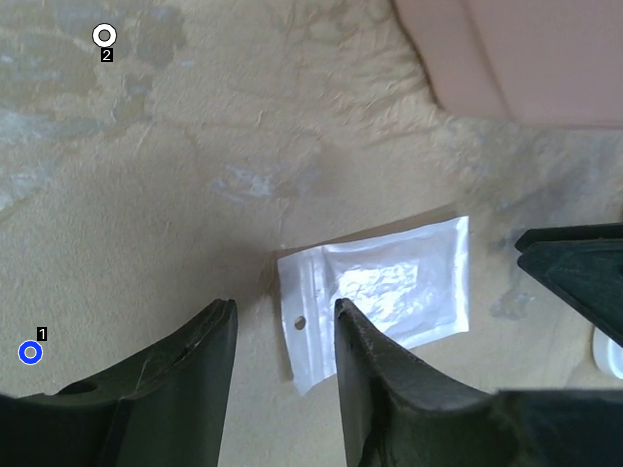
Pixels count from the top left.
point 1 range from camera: 12.8 centimetres
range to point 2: 12.5 centimetres
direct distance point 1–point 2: 10.0 centimetres
